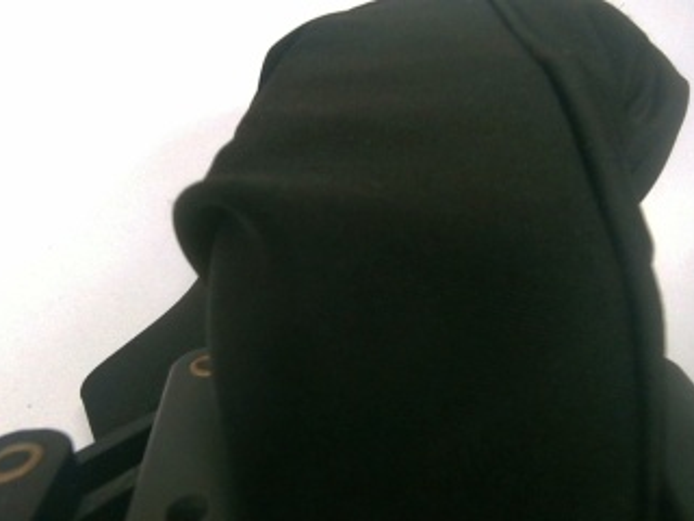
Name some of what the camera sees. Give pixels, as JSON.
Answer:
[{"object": "black fabric", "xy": [428, 270]}]

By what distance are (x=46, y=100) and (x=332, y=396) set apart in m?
0.15

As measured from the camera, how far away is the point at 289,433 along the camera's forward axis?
0.06 metres

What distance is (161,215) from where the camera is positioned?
0.469ft

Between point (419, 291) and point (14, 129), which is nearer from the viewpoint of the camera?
point (419, 291)

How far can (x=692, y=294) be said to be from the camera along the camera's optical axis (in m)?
0.16

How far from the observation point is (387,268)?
7.2 cm

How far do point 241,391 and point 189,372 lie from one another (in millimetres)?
17

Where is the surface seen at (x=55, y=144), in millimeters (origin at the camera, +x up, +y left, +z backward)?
(37, 93, -148)

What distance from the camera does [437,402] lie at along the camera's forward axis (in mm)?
63

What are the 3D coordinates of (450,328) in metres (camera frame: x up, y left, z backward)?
(-0.010, -0.015, -0.067)

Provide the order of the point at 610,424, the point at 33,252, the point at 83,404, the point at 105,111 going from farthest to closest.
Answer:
the point at 105,111 → the point at 33,252 → the point at 83,404 → the point at 610,424

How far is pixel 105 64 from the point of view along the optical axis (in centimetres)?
16.7

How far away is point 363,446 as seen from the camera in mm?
61

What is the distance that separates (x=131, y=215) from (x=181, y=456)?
9.9cm

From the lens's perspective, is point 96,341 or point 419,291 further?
point 96,341

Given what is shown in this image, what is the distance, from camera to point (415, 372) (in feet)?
0.21
